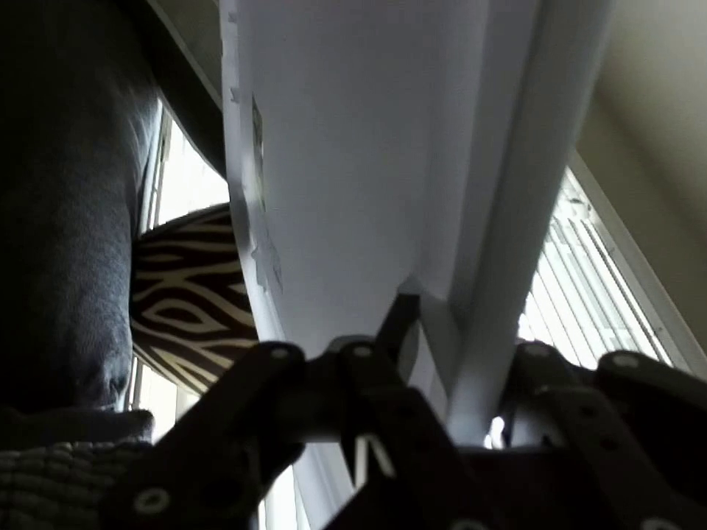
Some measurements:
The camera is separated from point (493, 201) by 11 cm.
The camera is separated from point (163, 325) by 60 cm.
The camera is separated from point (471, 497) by 7 cm.
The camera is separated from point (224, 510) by 8 cm.
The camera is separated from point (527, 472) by 9 cm.
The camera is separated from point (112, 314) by 50 cm.
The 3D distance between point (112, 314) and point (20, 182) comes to 14 cm.
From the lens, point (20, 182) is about 46 cm away.
